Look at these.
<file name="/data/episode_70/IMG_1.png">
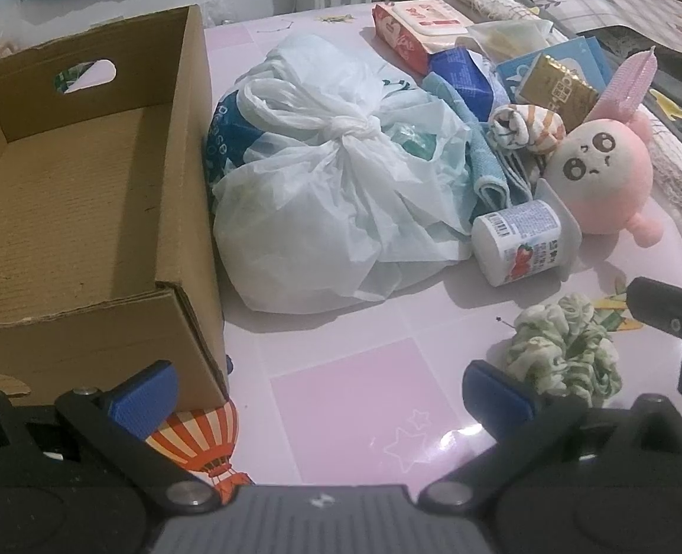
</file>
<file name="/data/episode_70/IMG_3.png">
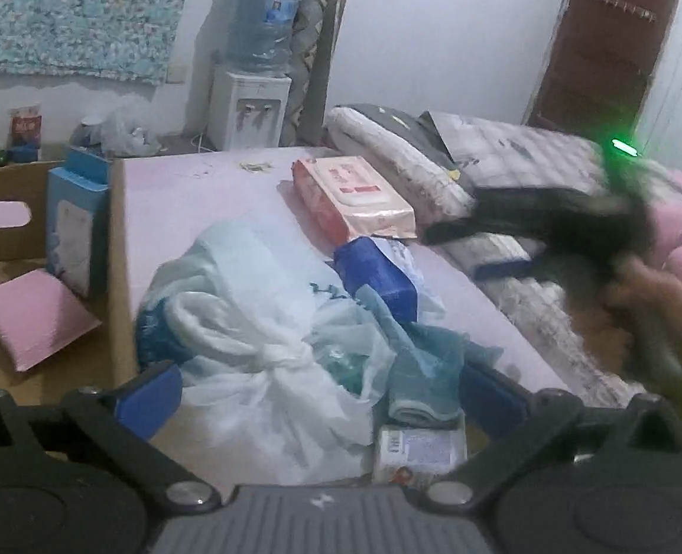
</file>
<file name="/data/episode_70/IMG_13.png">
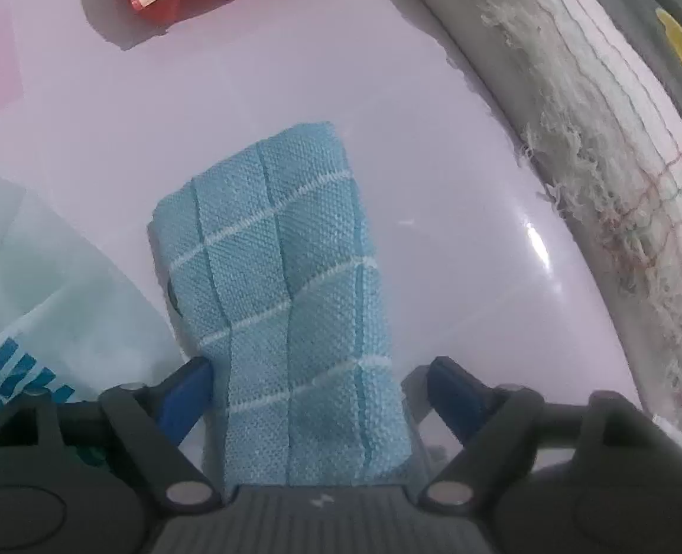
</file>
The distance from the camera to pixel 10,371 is 8.6 cm.
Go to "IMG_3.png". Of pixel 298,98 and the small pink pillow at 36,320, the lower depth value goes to the small pink pillow at 36,320.
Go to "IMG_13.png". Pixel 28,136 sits 16.5 cm from the camera.
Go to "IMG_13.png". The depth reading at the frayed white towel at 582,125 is 16.2 cm.
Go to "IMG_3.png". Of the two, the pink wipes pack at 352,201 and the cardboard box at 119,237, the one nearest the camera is the cardboard box.
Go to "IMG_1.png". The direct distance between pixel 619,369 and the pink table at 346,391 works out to 18.8 cm.
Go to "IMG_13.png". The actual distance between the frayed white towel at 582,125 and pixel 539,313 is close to 8.4 cm.
